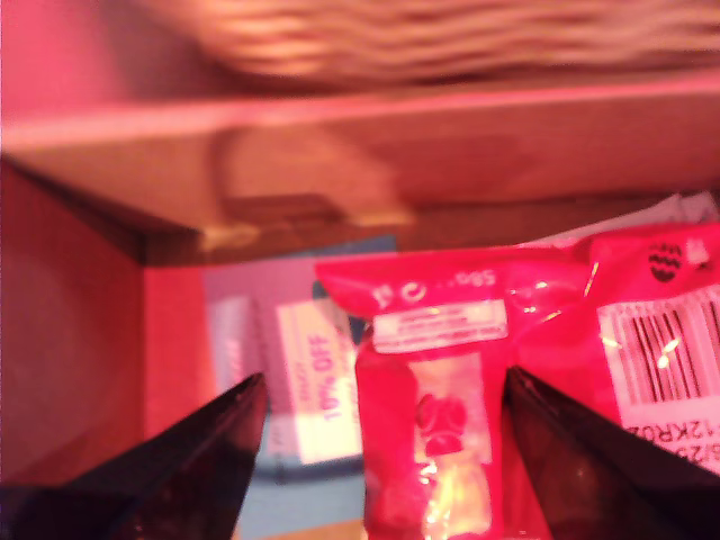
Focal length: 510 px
From the lens, the glossy red-and-white candy pouch at (450, 394) is about 5.0 inches away.
The spot at pixel (435, 366) is at a depth of 5.1 inches.
The glossy red-and-white candy pouch at (450, 394) and the spot at pixel (295, 446) are 2.0 inches apart.
How much farther the spot at pixel (557, 230) is than the spot at pixel (356, 125) from the camera: 2.1 inches.
